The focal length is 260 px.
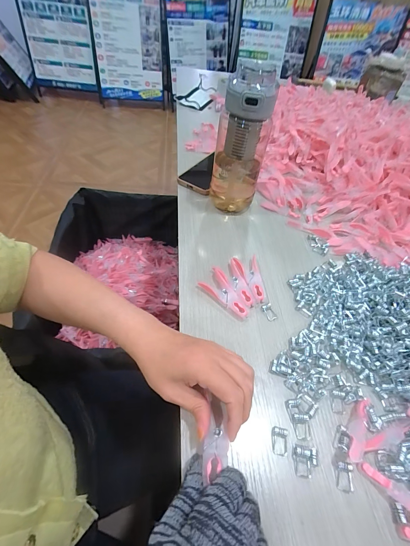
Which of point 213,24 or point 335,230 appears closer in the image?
point 335,230

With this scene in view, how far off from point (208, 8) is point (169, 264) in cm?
229.8

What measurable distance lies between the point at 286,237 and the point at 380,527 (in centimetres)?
35.7

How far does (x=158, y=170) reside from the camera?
1821mm

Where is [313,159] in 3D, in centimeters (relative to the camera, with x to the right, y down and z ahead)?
(24.0, -25.1, 57.4)

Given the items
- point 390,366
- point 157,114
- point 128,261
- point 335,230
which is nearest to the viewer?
point 390,366

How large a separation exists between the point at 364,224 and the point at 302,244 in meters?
0.13

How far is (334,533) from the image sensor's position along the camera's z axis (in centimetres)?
22.0

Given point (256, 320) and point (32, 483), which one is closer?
point (32, 483)

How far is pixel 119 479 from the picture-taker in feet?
1.32

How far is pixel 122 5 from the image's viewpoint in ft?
5.85

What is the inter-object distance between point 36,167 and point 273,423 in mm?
1926

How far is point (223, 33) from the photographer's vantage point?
2.15m

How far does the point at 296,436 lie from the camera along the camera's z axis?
26.0 centimetres

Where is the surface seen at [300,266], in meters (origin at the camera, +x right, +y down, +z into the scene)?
(0.147, -0.010, 0.401)

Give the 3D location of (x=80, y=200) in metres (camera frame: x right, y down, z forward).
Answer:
(-0.462, -0.268, 0.966)

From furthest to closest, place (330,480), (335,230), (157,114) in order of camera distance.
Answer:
(157,114) → (335,230) → (330,480)

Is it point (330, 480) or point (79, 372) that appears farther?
point (79, 372)

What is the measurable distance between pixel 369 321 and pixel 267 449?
206 mm

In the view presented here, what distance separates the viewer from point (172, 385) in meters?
0.25

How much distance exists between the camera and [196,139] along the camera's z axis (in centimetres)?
63.4

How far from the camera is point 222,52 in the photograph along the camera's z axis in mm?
2213

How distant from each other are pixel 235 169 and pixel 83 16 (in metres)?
2.51
